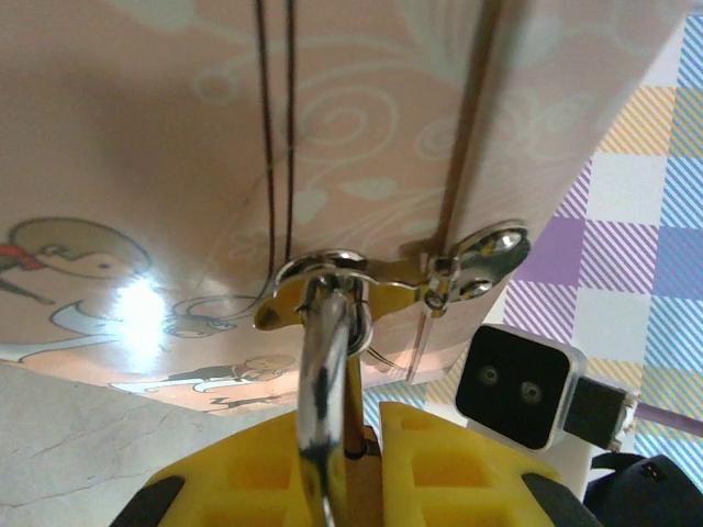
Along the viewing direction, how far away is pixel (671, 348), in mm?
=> 535 mm
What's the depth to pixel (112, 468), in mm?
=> 196 mm
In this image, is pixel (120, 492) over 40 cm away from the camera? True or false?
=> false
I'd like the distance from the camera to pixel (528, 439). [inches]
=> 6.6 in
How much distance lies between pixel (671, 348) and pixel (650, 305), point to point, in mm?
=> 58 mm
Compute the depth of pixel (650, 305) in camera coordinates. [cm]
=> 53.9 cm
